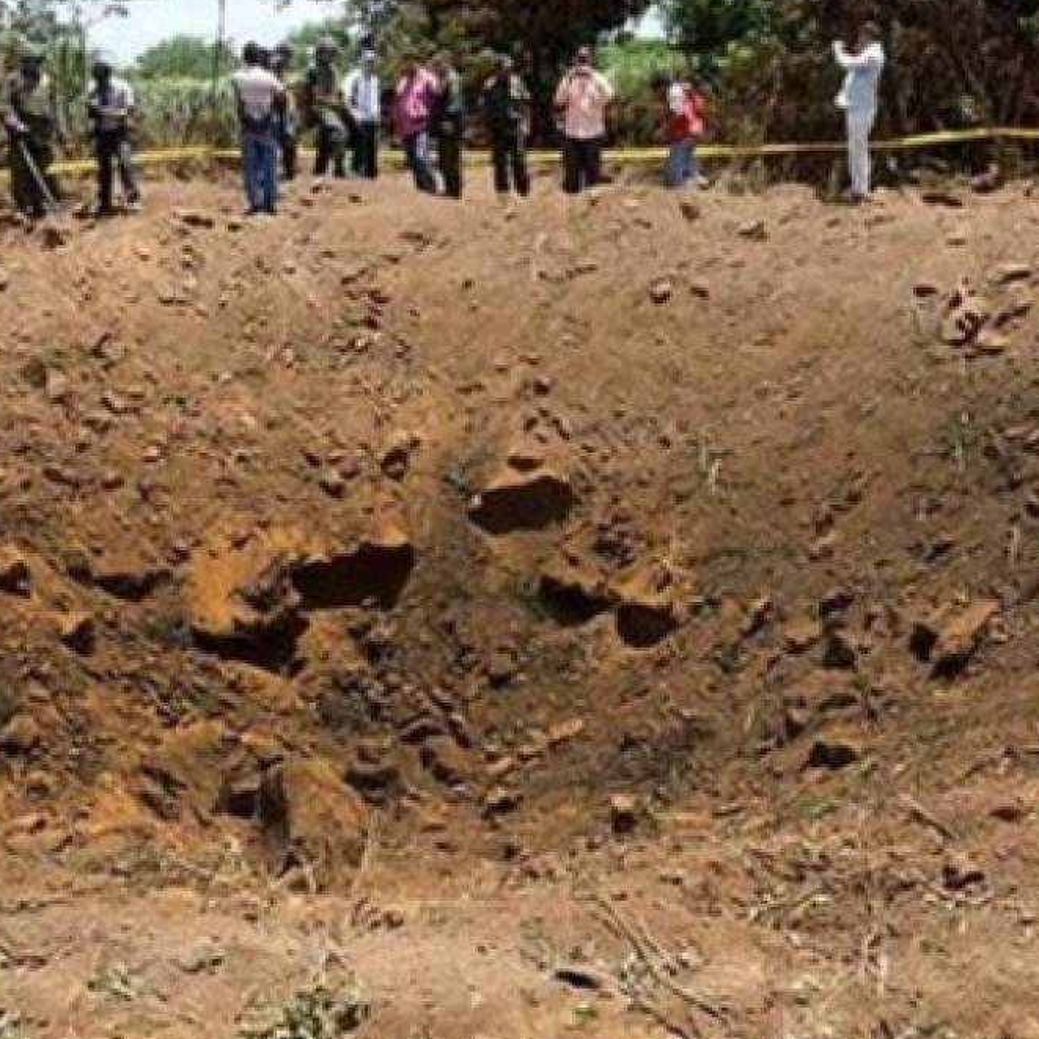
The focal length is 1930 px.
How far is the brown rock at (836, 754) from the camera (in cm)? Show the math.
Edges: (806, 753), (862, 756)
Real span ≈ 23.0 cm
Span in pixels = sqrt((862 - 806)^2 + (756 - 753)^2) = 56 px
Depth = focal length * real span / span in pixels = 1930 * 23.0 / 56 = 792.7 cm
